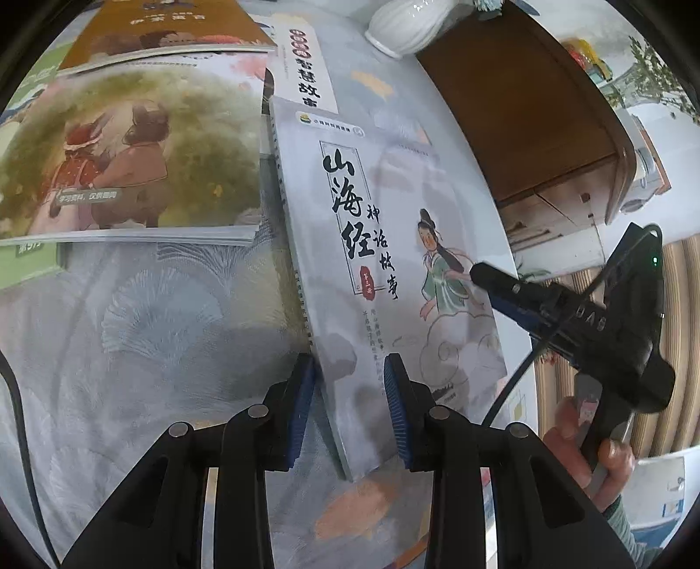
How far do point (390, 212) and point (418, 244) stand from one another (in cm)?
3.1

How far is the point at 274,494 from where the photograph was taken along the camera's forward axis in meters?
0.10

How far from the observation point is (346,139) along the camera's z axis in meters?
0.17

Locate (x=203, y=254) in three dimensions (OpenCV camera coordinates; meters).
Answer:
(-0.063, -0.016, 0.105)

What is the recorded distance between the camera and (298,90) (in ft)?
0.50

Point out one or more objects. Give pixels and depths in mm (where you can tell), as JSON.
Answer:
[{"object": "orange book", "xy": [166, 26]}, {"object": "white strip-shaped book", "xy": [306, 65], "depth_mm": 167}, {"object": "white ribbed vase", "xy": [406, 22]}, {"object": "wooden cabinet", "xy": [546, 122], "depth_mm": 227}]

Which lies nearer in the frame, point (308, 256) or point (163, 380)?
point (163, 380)

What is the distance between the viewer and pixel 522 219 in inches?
17.15

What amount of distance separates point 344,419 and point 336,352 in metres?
0.04

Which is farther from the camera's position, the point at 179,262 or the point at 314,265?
the point at 314,265

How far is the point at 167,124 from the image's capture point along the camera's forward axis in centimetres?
8.9

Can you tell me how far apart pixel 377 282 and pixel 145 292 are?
0.12 m

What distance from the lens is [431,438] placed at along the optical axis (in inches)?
2.73

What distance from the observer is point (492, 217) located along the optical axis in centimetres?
30.3

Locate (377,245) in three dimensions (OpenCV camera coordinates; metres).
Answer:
(0.018, -0.028, 0.160)

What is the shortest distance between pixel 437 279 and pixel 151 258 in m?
0.18

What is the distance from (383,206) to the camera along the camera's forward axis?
0.17 m

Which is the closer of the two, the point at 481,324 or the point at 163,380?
the point at 163,380
